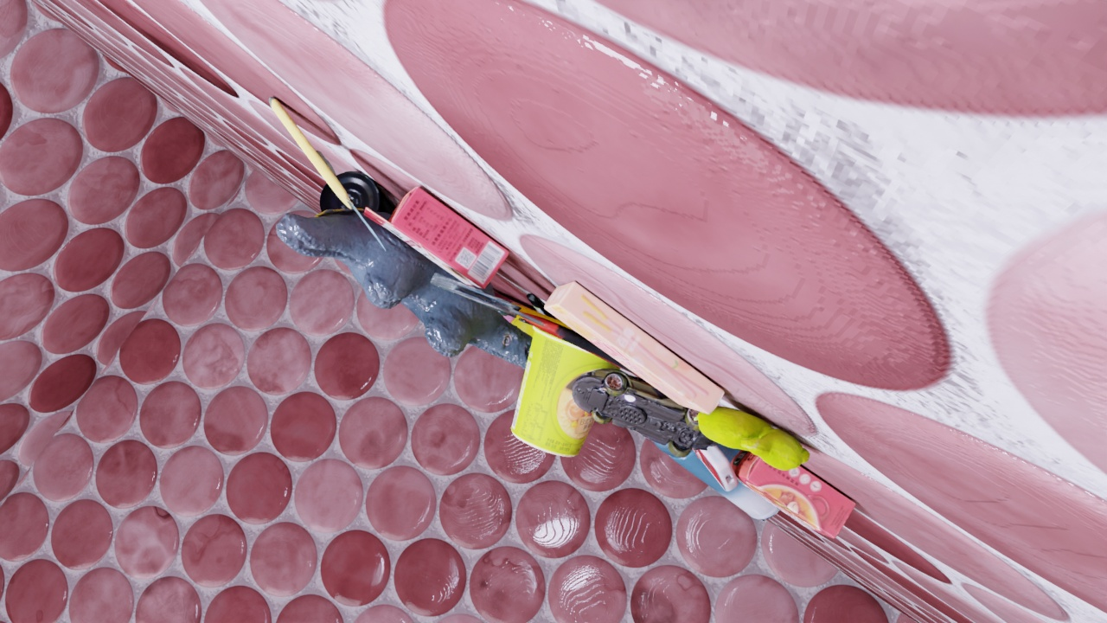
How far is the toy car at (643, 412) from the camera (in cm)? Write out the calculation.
Opposite edges: (573, 380), (717, 444)
Physical size across the line of sight ≈ 15.9 cm
Size in pixels = √((717 − 573)² + (444 − 380)²) = 158 px
Focal length ≈ 790 px
Distance from the camera = focal length × physical size ÷ size in pixels = 790 × 15.9 ÷ 158 = 79.5 cm
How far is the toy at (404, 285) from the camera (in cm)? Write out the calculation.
Opposite edges: (307, 217), (519, 366)
Physical size across the line of sight ≈ 28.2 cm
Size in pixels = √((519 − 307)² + (366 − 217)²) = 259 px
Distance from the camera = focal length × physical size ÷ size in pixels = 790 × 28.2 ÷ 259 = 86.0 cm
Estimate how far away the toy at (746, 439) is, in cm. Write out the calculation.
Opposite edges: (698, 413), (807, 460)
Physical size across the line of sight ≈ 9.9 cm
Size in pixels = √((807 − 698)² + (460 − 413)²) = 119 px
Distance from the camera = focal length × physical size ÷ size in pixels = 790 × 9.9 ÷ 119 = 65.7 cm
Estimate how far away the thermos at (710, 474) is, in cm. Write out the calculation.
Opposite edges: (655, 441), (764, 520)
Physical size across the line of sight ≈ 16.9 cm
Size in pixels = √((764 − 655)² + (520 − 441)²) = 135 px
Distance from the camera = focal length × physical size ÷ size in pixels = 790 × 16.9 ÷ 135 = 98.9 cm
